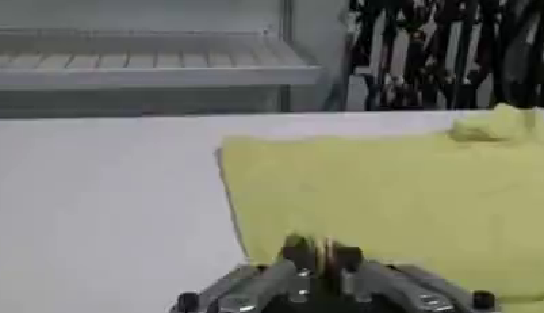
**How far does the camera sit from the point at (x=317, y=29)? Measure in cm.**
That's 103.5 centimetres.

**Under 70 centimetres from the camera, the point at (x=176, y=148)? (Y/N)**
Y.

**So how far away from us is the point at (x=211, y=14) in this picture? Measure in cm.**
The camera is 125.4 centimetres from the point at (x=211, y=14).

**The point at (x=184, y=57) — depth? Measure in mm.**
Its depth is about 1028 millimetres.

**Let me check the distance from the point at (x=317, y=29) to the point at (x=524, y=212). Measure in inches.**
Just about 30.4 inches.

